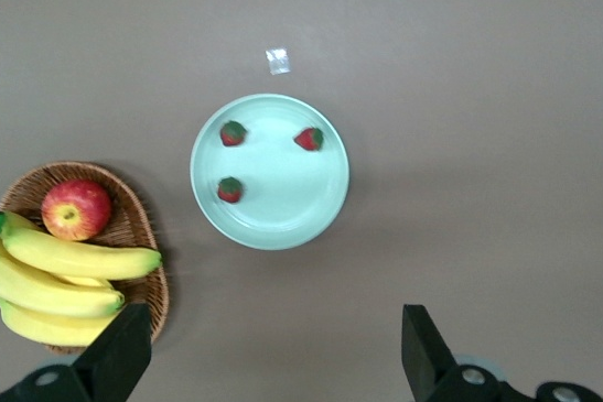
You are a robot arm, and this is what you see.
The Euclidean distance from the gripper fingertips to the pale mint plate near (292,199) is 394 millimeters.
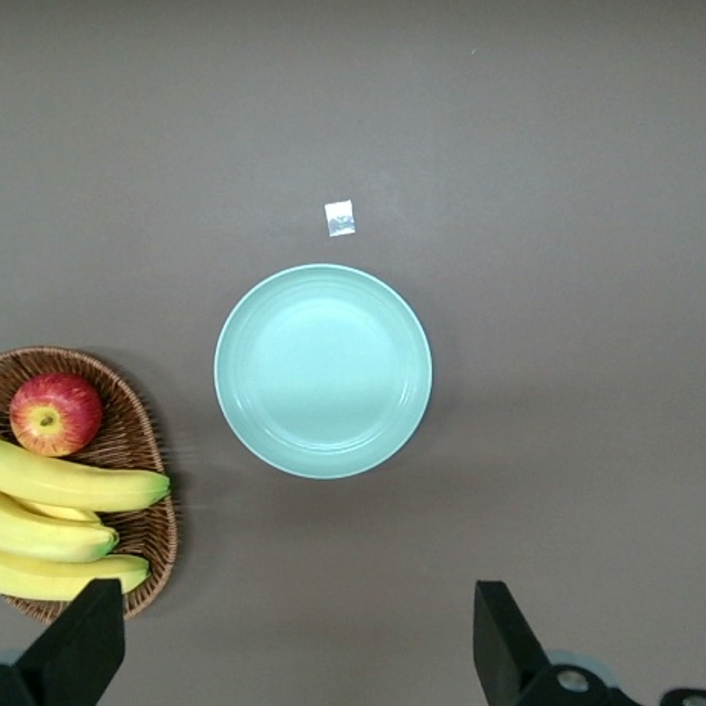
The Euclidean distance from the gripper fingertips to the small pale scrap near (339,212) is 432 millimeters.
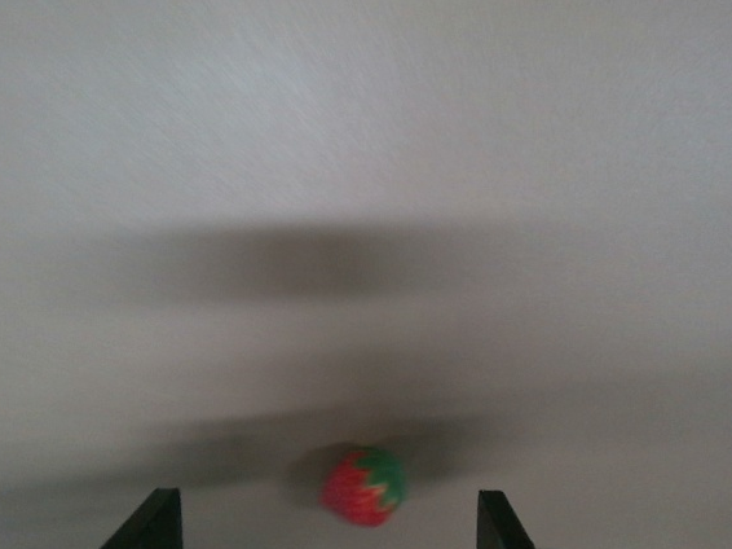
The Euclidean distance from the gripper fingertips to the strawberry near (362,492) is 37 millimeters.
